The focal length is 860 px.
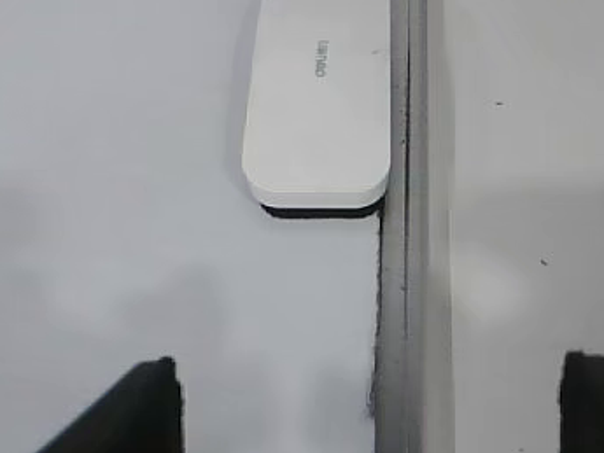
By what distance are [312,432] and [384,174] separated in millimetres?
105

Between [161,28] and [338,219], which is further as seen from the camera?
[161,28]

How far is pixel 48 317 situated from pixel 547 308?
7.84 inches

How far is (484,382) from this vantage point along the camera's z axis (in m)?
0.33

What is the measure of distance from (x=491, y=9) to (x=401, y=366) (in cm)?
21.3

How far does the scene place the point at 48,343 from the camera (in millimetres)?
342

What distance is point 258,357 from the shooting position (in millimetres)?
330

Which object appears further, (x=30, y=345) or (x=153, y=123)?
(x=153, y=123)

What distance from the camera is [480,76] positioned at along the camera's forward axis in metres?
0.42

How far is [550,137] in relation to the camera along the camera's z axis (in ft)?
1.29

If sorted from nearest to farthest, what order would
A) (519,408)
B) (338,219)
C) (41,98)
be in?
(519,408), (338,219), (41,98)

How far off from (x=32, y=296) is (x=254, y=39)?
16.9cm

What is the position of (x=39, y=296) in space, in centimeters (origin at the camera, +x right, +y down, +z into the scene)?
(-10.4, 2.8, 35.5)

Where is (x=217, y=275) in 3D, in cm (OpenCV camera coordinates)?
(-3.4, 2.0, 35.4)

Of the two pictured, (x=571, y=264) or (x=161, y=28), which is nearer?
(x=571, y=264)

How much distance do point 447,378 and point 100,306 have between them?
140 millimetres

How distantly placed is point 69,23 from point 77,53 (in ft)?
0.07

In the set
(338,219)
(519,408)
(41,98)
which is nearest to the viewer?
(519,408)

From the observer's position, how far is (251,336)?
0.34 m

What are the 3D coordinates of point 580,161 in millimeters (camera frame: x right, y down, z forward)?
(127, -30, 385)

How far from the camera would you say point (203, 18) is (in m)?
0.45

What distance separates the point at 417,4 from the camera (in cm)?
45.0

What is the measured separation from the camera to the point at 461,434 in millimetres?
315
